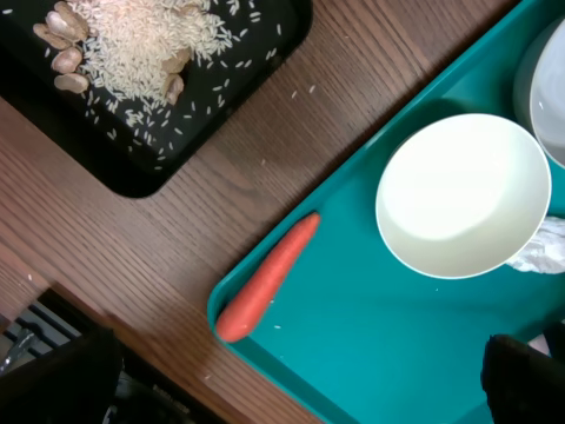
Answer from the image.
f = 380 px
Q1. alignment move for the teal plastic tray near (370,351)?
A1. 65 mm to the right; 209 mm down.

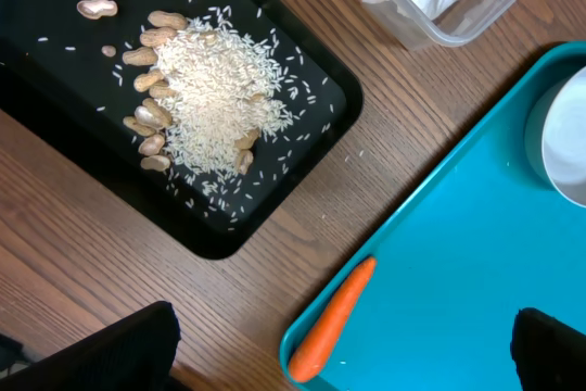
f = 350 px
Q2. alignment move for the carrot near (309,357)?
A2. 33 mm to the left; 201 mm down.

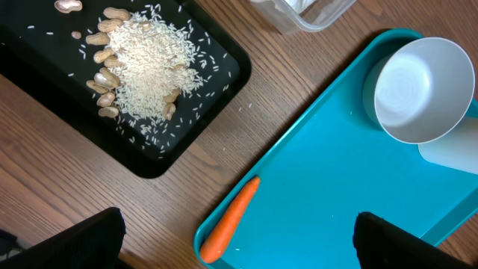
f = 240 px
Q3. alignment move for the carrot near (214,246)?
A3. 33 mm to the left; 202 mm down.

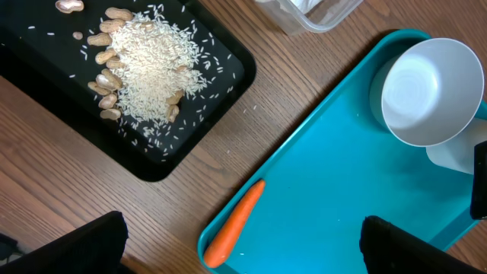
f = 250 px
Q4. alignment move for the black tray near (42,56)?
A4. 227 mm to the left; 32 mm up.

